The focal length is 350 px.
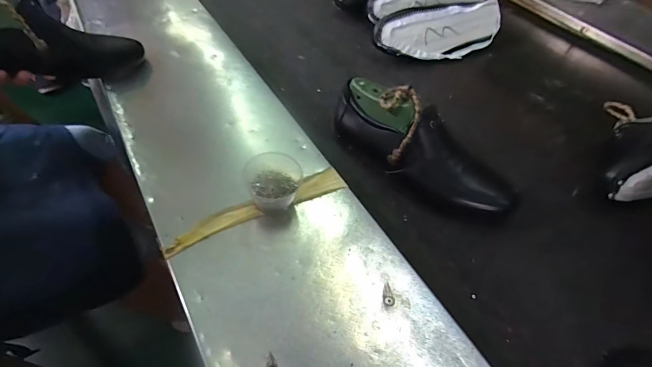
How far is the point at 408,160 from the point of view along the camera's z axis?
0.478m

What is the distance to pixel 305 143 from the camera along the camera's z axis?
19.00 inches

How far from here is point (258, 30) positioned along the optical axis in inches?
30.23

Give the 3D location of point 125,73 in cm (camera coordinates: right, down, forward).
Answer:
(-32.8, -17.8, 56.8)

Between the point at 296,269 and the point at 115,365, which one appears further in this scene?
the point at 115,365

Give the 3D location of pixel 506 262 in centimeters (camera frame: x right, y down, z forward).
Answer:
(21.6, 9.6, 43.1)

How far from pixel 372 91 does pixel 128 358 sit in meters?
0.977

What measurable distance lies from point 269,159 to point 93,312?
910mm

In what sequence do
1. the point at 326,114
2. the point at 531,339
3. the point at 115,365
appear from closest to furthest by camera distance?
the point at 531,339 → the point at 326,114 → the point at 115,365

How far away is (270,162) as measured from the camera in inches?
16.11

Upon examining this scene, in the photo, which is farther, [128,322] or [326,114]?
[128,322]

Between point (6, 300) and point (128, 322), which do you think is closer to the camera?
point (6, 300)

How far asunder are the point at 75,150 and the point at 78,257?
267mm

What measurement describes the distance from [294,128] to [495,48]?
1.750 feet

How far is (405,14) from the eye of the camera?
68.0 centimetres

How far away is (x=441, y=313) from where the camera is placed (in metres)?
0.346

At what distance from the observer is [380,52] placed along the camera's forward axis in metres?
0.723

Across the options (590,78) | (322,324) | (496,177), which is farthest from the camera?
(590,78)

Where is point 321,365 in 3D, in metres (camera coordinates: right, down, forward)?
(-0.004, 0.163, 0.310)

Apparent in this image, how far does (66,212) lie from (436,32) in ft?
2.545

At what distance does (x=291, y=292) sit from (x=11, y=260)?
1.647ft

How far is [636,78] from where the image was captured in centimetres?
74.5

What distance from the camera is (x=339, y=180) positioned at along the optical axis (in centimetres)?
44.5
